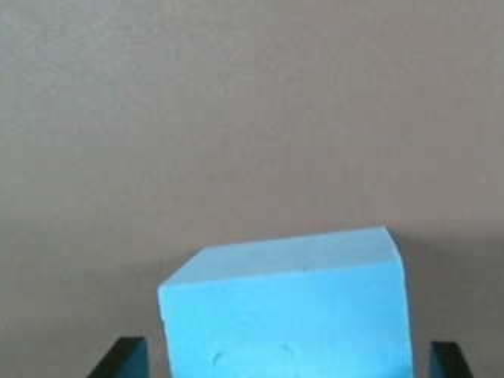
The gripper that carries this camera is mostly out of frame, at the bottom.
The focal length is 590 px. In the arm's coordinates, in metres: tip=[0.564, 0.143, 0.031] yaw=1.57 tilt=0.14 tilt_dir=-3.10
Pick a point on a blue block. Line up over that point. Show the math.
Blue block: pixel (290, 374)
Where the gripper would land: (292, 363)
Error right in the picture ≈ 0.001 m
Error up in the picture ≈ 0.007 m
Picture right, in the arm's axes = (cos(yaw), sin(yaw)) = (cos(1.57), sin(1.57)) = (0.001, 1.000)
Picture up, in the arm's axes = (-sin(yaw), cos(yaw)) = (-1.000, 0.001)
Move = error right × picture right + error up × picture up = 0.001 × (0.001, 1.000) + 0.007 × (-1.000, 0.001) = (-0.007, 0.001) m
New position = tip + move = (0.564, 0.143) + (-0.007, 0.001) = (0.557, 0.144) m
Distance to move = √((-0.007)² + 0.001²) = 0.007 m
Already lined up (within 0.02 m)? 0.007 < 0.02, so yes
